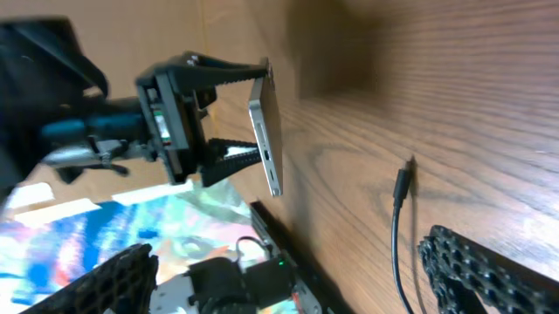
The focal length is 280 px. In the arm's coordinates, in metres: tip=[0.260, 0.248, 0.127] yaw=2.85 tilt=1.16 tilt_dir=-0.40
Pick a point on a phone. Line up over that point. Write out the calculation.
Phone: pixel (263, 103)
Spot straight below the gripper: (521, 190)
Error right in the image ~ -0.109 m
Error up in the image ~ 0.035 m
Image right, in the arm's axes = (cos(yaw), sin(yaw)) = (cos(2.85), sin(2.85)) = (-0.958, 0.287)
Image up, in the arm's axes = (-sin(yaw), cos(yaw)) = (-0.287, -0.958)
Move = error right * image right + error up * image up = -0.109 * (-0.958, 0.287) + 0.035 * (-0.287, -0.958) = (0.094, -0.065) m
Goal = tip + move = (0.260, 0.248) + (0.094, -0.065) = (0.354, 0.183) m
Distance to move = sqrt(0.094**2 + (-0.065)**2) = 0.114 m
Lined up before moving (within 0.02 m)? 0.114 >= 0.02, so no
